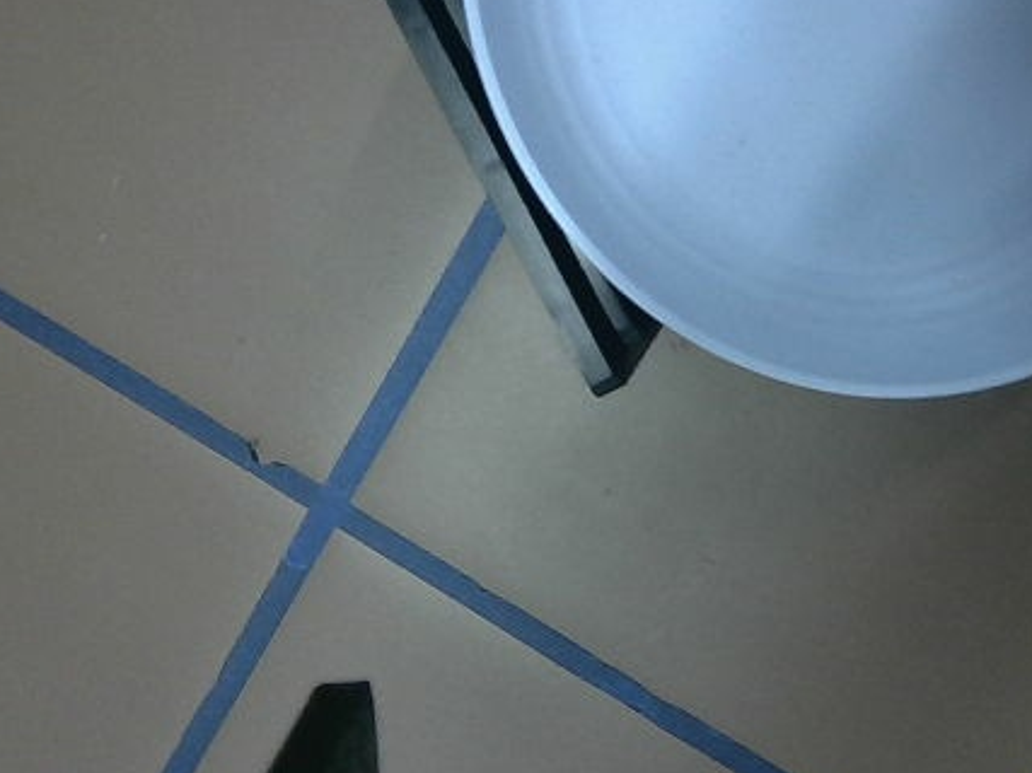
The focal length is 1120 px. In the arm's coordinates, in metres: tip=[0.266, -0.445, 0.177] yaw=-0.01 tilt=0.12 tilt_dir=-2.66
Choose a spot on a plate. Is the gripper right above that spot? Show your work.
Plate: pixel (885, 27)
Spot straight below the gripper: (736, 383)
Error right in the picture ≈ 0.040 m
Error up in the picture ≈ 0.103 m
Picture right, in the arm's axes = (cos(yaw), sin(yaw)) = (cos(-0.01), sin(-0.01)) = (1.000, -0.010)
Picture up, in the arm's axes = (-sin(yaw), cos(yaw)) = (0.010, 1.000)
Move = error right · picture right + error up · picture up = 0.040 · (1.000, -0.010) + 0.103 · (0.010, 1.000) = (0.041, 0.103) m
Target = tip + move = (0.266, -0.445) + (0.041, 0.103) = (0.307, -0.342) m
Distance to move = √(0.041² + 0.103²) = 0.111 m
Lined up (within 0.02 m)? 0.111 ≥ 0.02, so no
